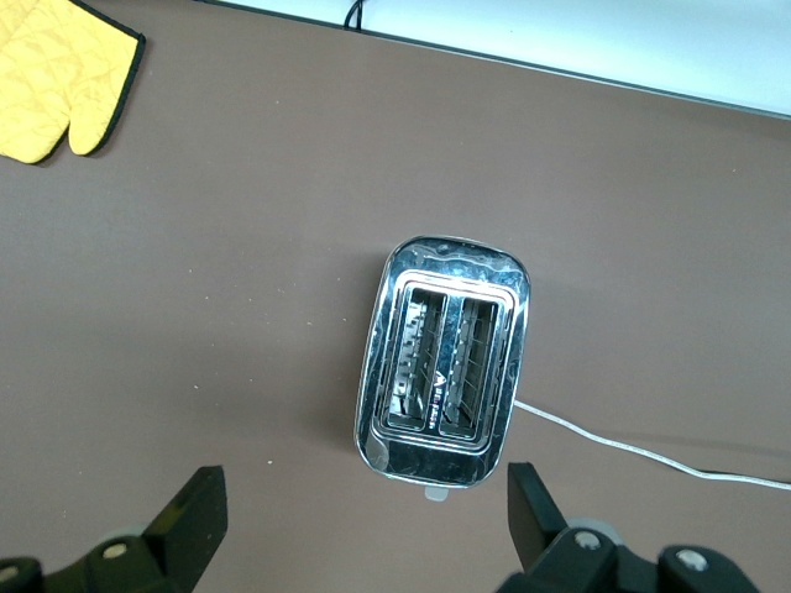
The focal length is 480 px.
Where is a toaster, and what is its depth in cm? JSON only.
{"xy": [445, 370], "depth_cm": 47.5}
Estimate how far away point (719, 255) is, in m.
0.669
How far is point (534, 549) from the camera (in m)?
0.119
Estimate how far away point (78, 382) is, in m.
0.637
